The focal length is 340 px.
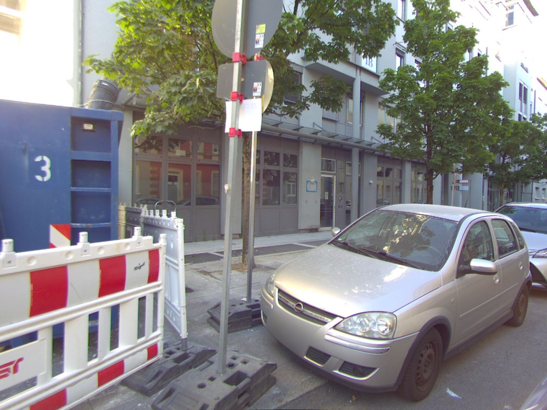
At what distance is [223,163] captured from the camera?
10744mm

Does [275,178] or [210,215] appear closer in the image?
[210,215]

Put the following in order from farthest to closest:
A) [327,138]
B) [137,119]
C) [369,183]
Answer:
[369,183]
[327,138]
[137,119]

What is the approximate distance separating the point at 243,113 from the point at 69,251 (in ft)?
6.21

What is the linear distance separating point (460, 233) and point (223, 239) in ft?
27.0

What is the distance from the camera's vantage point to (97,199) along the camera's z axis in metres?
3.21

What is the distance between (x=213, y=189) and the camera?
1067cm

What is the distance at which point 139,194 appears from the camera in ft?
30.4

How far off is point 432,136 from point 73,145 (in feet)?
31.6

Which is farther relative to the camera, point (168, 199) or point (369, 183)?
point (369, 183)

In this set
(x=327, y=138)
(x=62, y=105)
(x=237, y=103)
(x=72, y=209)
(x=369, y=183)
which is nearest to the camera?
(x=237, y=103)

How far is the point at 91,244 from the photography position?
3.19 meters

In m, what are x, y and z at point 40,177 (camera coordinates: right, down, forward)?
(-1.93, -0.22, 2.90)

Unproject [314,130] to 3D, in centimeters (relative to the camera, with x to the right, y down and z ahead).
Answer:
(144, -253, 1182)

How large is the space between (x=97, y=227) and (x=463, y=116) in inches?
382

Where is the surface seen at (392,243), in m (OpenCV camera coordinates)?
(1.58, 0.48, 4.42)

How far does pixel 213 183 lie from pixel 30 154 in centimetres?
782

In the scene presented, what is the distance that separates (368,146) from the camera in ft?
45.0

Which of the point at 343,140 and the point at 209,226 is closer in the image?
the point at 209,226

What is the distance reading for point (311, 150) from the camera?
13.2 meters

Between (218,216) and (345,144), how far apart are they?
21.3 feet

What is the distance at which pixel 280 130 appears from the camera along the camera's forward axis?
1066cm

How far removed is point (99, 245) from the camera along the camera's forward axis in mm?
3231
